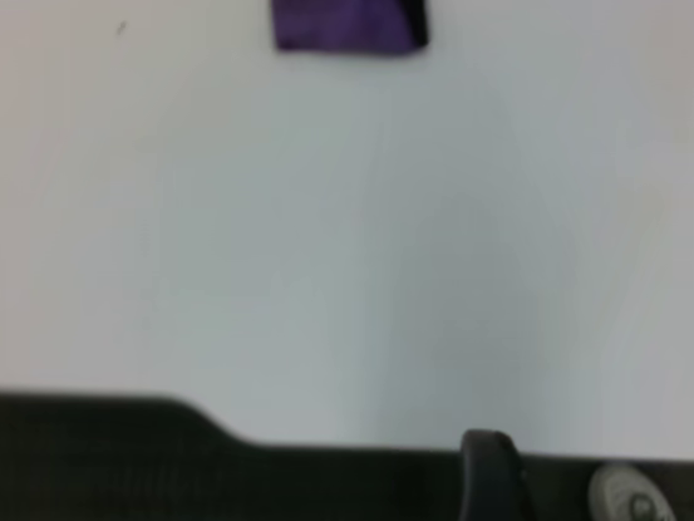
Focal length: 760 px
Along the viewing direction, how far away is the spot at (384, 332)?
18.4 in
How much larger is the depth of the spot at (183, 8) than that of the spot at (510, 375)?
3.2 in
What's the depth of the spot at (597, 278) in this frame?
18.9 in
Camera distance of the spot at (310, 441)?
17.5 in
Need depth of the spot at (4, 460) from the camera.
19.9 in
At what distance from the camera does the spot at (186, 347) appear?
18.2 in
